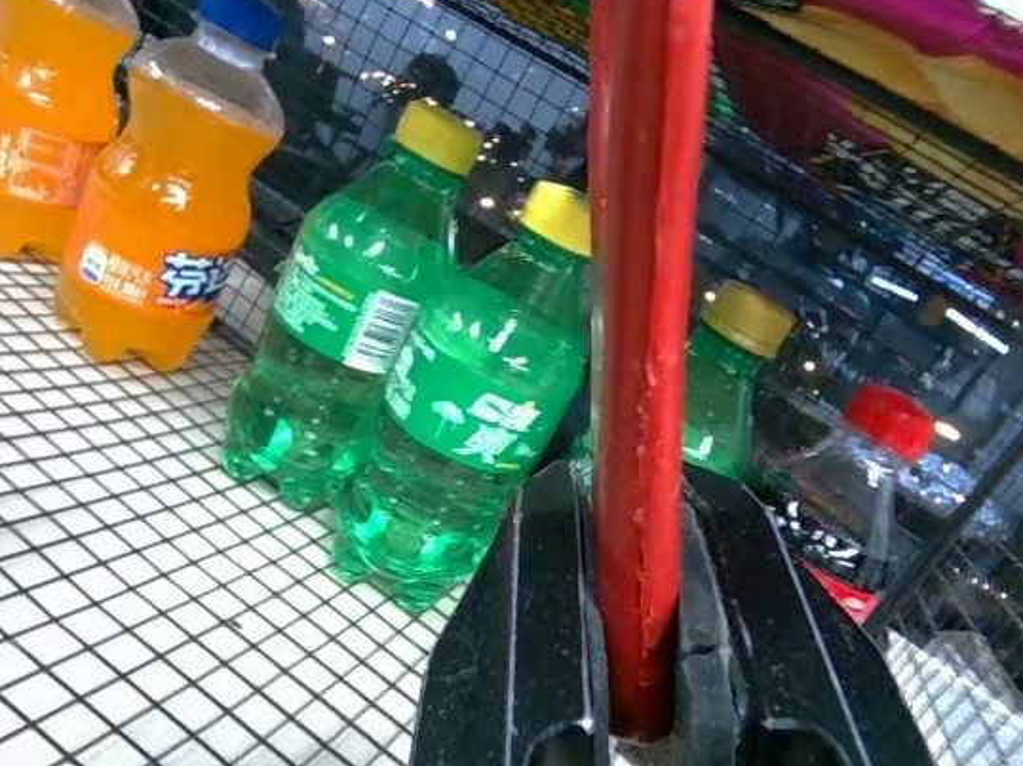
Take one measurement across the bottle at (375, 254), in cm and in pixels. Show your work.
Real size ≈ 15.5 cm
Edges: (261, 473), (448, 115)
Size in the image = sqrt((448 - 261)^2 + (473 - 115)^2) = 404 px
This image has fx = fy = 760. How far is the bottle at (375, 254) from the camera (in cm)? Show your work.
Distance from the camera = focal length * real size / size in the image = 760 * 15.5 / 404 = 29.2 cm
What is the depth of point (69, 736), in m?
0.177
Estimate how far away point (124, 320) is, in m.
0.310
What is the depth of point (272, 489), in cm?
31.0
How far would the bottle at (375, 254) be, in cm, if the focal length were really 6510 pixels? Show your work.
Distance from the camera = focal length * real size / size in the image = 6510 * 15.5 / 404 = 249.8 cm
